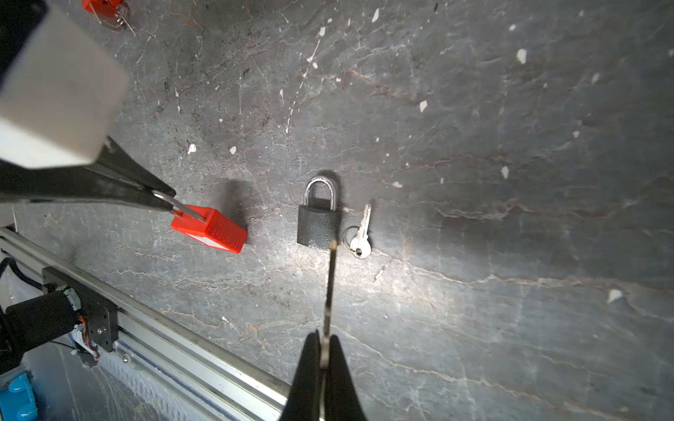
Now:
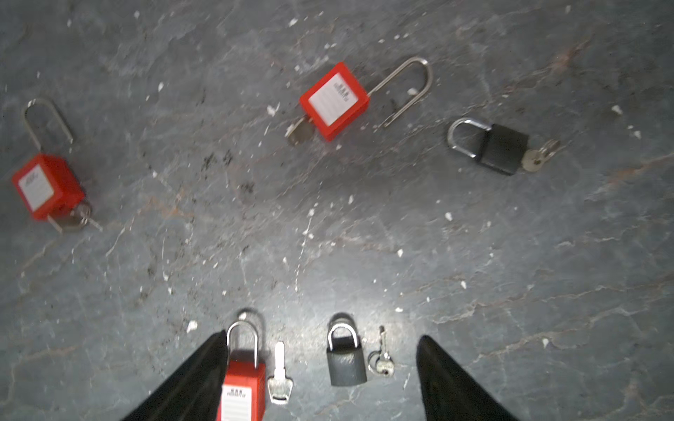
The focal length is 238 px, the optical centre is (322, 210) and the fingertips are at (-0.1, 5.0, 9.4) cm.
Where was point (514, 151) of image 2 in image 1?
out of view
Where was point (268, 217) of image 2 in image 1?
[273, 34]
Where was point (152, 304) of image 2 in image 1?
[165, 119]
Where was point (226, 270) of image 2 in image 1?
[225, 95]
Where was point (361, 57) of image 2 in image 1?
out of view
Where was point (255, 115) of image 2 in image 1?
out of view
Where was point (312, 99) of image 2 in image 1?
out of view
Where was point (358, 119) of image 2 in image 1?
out of view
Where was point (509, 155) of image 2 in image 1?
out of view
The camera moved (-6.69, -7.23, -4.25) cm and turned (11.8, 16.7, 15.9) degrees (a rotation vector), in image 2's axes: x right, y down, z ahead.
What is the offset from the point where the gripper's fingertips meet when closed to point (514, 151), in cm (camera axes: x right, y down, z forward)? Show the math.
In image 1: out of view, so can't triangulate
Depth by eye: about 18.8 cm
Right of the camera: about 15.3 cm
Down from the camera: about -4.4 cm
From the fingertips = (right, down, depth) - fingertips = (15.3, -4.4, 18.8) - (-0.1, 5.0, 9.4) = (15.4, -9.4, 9.4) cm
If I closed now, would that point be between the fingertips? no
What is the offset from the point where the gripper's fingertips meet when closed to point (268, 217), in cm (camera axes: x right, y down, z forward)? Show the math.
In image 1: (273, 34)
Lens distortion: small
With the camera's turn undone = (273, 34) rotated by (-11.8, -16.7, -15.9) degrees = (163, 112)
Disparity in x = 163 - 268 = -105 px
Pixels from centre = 163 - 322 = -159 px
Depth = (focal length * move right - pixels from centre * move ahead) / disparity = (238 * (-6.69) - (-159) * (-4.25)) / (-105) = (-1592.22 - 675.75) / (-105) = -2267.97 / (-105) = 21.6 cm
Right of the camera = (x - centre x) * depth / focal length = (268 - 322) * 21.6 / 238 = -4.9 cm
Down from the camera = (y - centre y) * depth / focal length = (217 - 210) * 21.6 / 238 = 0.6 cm
From the fingertips = (right, down, depth) - fingertips = (-4.9, 0.6, 21.6) - (-0.1, 5.0, 9.4) = (-4.8, -4.4, 12.2) cm
If I closed now, would that point be between the fingertips? no
